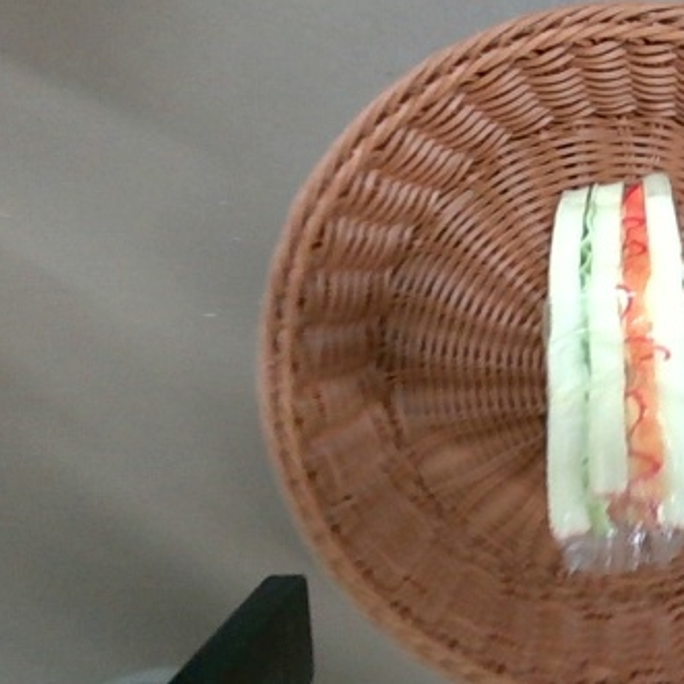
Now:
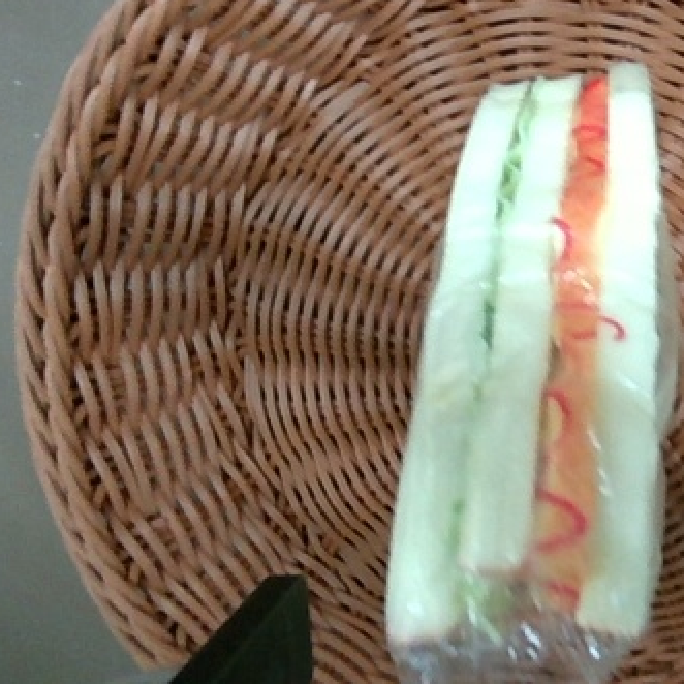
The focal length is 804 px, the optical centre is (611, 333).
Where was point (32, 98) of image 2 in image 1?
[234, 212]
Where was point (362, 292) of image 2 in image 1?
[473, 333]
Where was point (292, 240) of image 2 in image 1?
[424, 301]
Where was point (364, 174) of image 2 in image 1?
[474, 253]
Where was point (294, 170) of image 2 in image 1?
[424, 252]
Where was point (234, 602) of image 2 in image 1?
[401, 555]
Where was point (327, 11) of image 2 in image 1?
[450, 148]
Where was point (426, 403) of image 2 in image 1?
[557, 404]
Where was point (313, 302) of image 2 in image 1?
[442, 344]
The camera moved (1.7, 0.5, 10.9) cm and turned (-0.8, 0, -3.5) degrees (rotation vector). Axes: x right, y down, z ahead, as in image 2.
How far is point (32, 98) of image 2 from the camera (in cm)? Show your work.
Match in image 1: (234, 212)
Lens distortion: small
Without the rotation = (234, 212) rotated by (0.8, 0, 3.5) degrees = (242, 178)
Shift in x = 242 − 32 = 210 px
Pixels from centre = 242 − 611 = -369 px
Depth = (focal length × move right − pixels from centre × move ahead) ÷ shift = (804 × 1.7 − (-369) × 10.9) ÷ 210 = (1366.8 − (-4022.1)) ÷ 210 = 5388.9 ÷ 210 = 25.7 cm
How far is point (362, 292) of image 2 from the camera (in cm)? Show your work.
Match in image 1: (473, 333)
Lens distortion: small
Without the rotation = (473, 333) rotated by (0.8, 0, 3.5) degrees = (474, 313)
Shift in x = 474 − 362 = 112 px
Pixels from centre = 474 − 611 = -137 px
Depth = (focal length × move right − pixels from centre × move ahead) ÷ shift = (804 × 1.7 − (-137) × 10.9) ÷ 112 = (1366.8 − (-1493.3)) ÷ 112 = 2860.1 ÷ 112 = 25.5 cm
